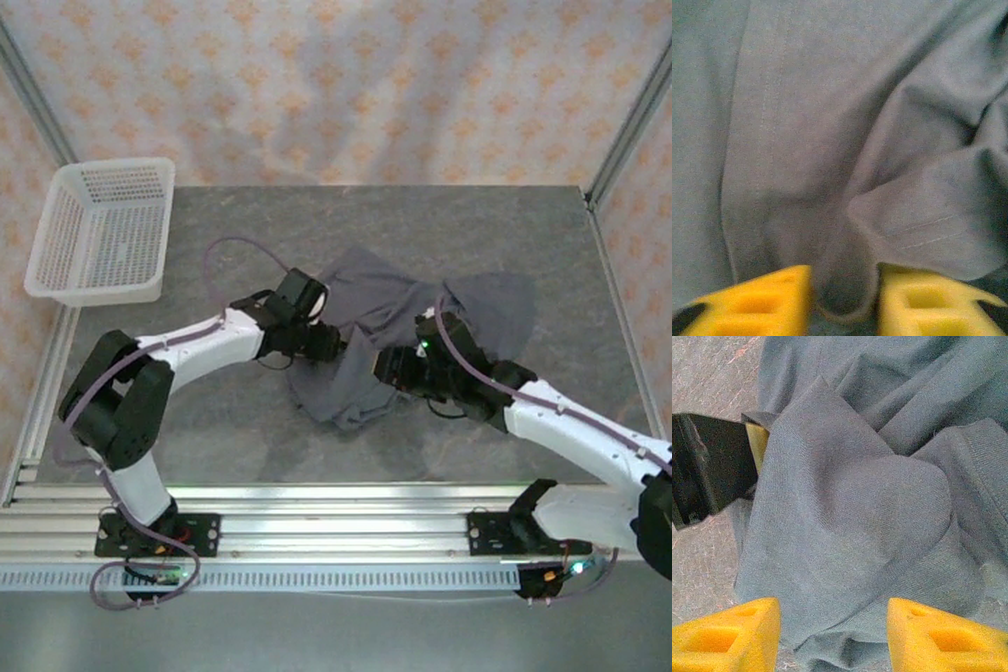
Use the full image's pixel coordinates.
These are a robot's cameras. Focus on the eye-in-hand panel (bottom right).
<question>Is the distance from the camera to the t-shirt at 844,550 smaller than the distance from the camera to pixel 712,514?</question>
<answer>Yes.</answer>
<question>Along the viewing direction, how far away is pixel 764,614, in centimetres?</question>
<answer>7.6cm.</answer>
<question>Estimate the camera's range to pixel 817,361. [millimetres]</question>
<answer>258mm.</answer>
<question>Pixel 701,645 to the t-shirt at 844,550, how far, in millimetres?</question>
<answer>63mm.</answer>
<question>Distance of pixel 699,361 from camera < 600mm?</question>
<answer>Yes.</answer>
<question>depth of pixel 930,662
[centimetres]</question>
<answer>5.7cm.</answer>
